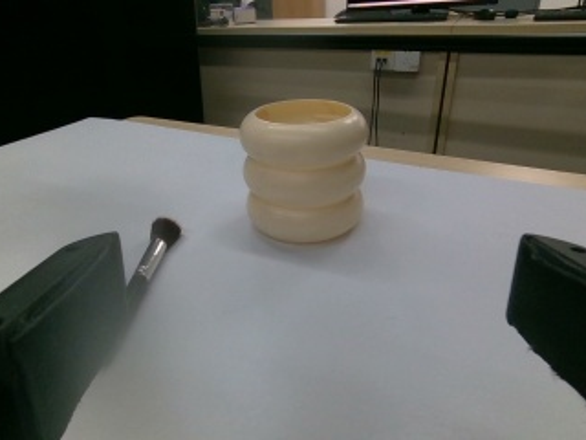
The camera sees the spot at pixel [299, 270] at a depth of 30.1 centimeters.
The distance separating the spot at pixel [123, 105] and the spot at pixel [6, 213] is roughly 90.1 centimeters.
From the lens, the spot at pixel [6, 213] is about 39.2 centimeters away.
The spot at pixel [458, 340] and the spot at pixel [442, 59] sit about 140.1 centimeters from each other.
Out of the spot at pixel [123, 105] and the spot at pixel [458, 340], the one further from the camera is the spot at pixel [123, 105].
